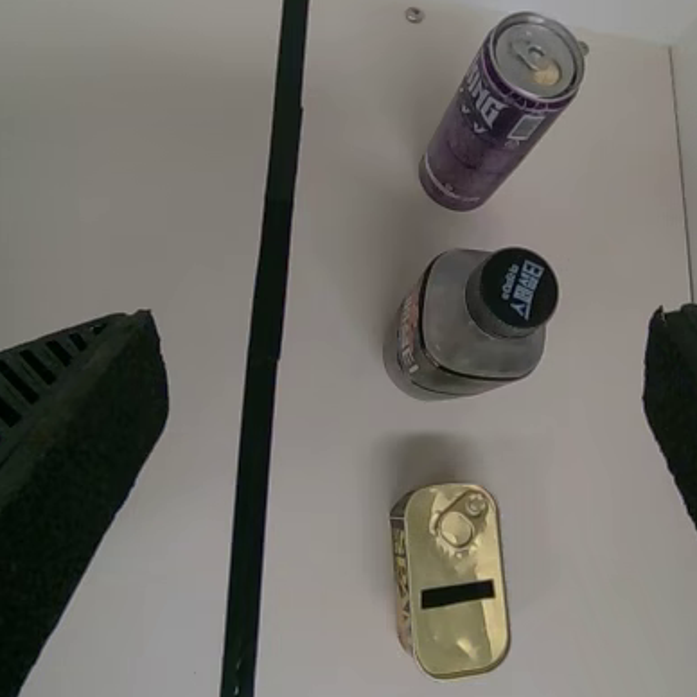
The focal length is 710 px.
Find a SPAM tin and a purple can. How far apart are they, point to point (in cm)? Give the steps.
SPAM tin: at (457, 582), depth: about 38.7 cm
Purple can: at (500, 112), depth: about 38.2 cm
Gap across the image: about 25.8 cm
Depth gap = 38.7 - 38.2 = 0.5 cm
Total distance = sqrt(gap across the image^2 + depth gap^2) = sqrt(25.8^2 + 0.5^2) = 25.8 cm
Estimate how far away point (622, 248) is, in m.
0.536
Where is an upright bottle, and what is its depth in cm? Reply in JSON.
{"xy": [464, 331], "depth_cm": 33.8}
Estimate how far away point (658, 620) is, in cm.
46.1
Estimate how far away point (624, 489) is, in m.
0.481
